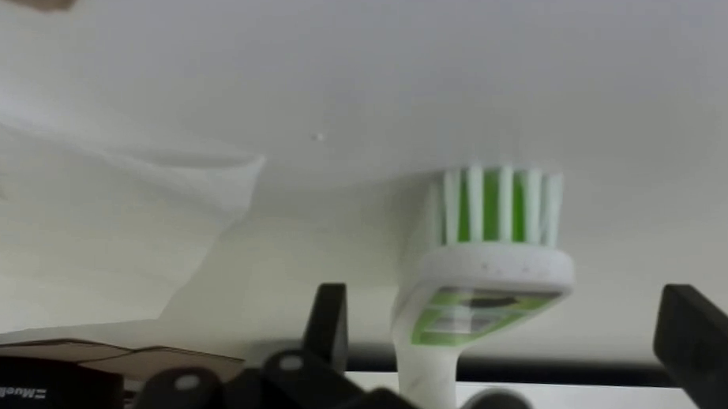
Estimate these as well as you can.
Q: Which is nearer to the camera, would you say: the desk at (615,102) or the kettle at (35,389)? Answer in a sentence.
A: Of the kettle at (35,389) and the desk at (615,102), the one nearer the lens is the desk.
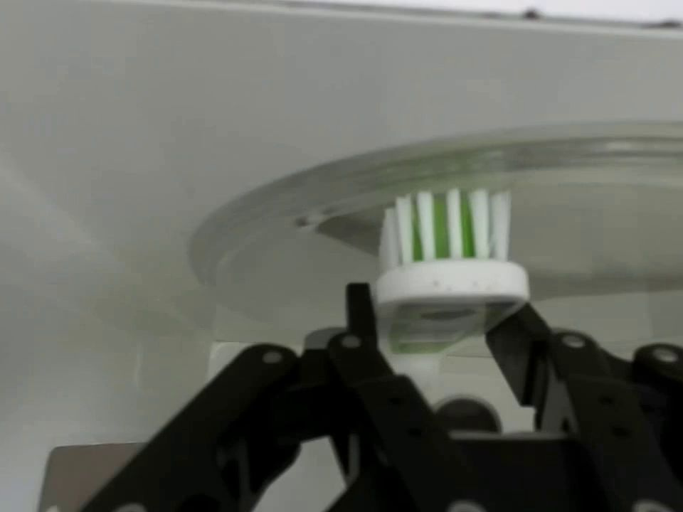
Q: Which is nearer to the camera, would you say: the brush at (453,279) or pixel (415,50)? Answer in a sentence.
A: Of pixel (415,50) and the brush at (453,279), the one nearer the lens is pixel (415,50).
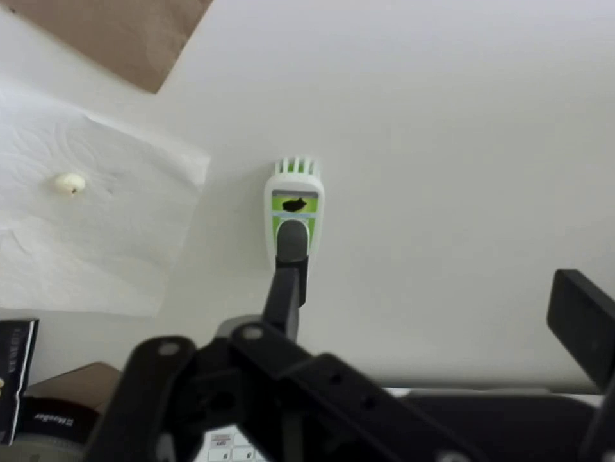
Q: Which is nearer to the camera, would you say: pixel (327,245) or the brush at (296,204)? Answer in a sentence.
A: Of the brush at (296,204) and pixel (327,245), the one nearer the lens is the brush at (296,204).
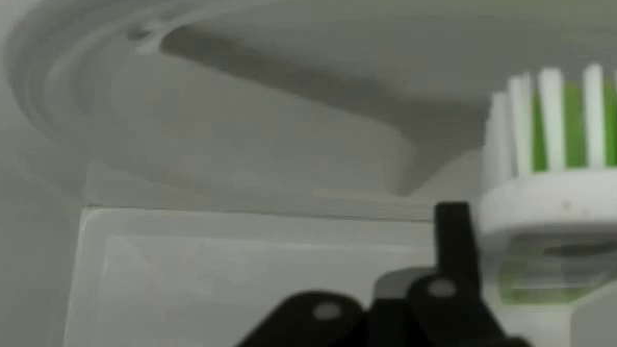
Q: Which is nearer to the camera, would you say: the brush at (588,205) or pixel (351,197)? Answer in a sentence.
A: Of pixel (351,197) and the brush at (588,205), the one nearer the lens is the brush at (588,205).
